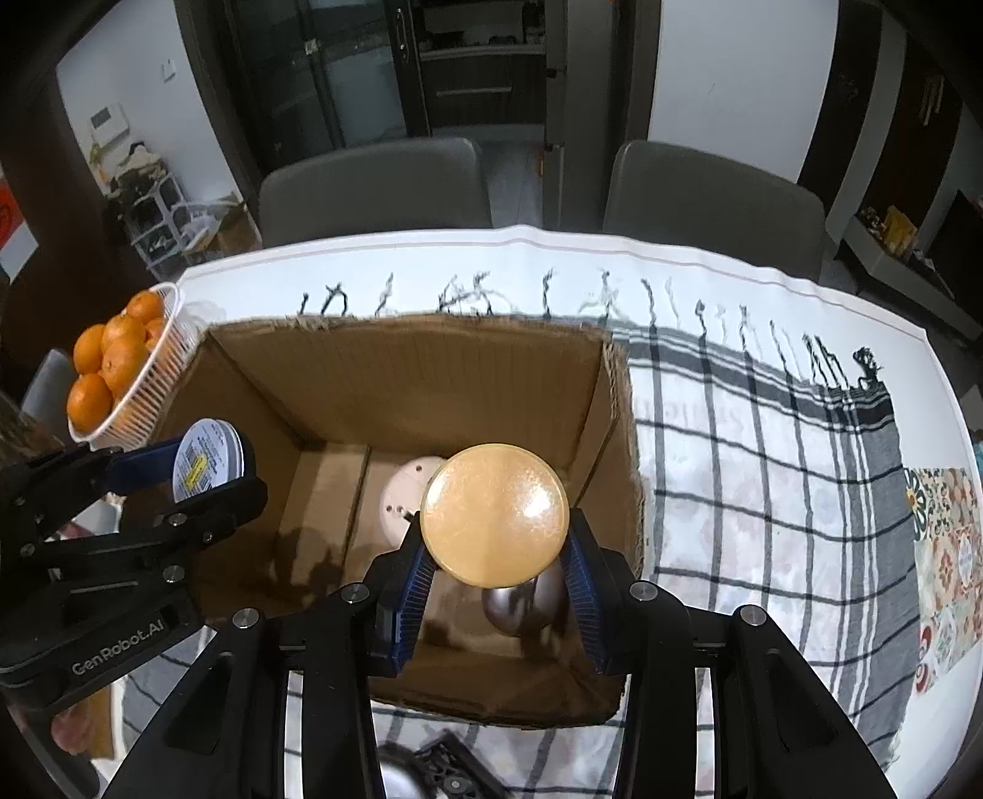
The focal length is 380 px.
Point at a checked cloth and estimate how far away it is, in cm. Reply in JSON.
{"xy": [773, 478], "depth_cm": 26.2}
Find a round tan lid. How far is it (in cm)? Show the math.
Pixel: (493, 511)
Edges: (420, 515), (568, 515)
Size in the image = 568 − 420 = 148 px
Real size ≈ 4.1 cm
Distance = focal length × real size ÷ size in the image = 380 × 4.1 ÷ 148 = 10.5 cm
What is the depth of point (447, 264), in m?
0.41
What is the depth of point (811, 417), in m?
0.29
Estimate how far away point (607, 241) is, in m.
0.42
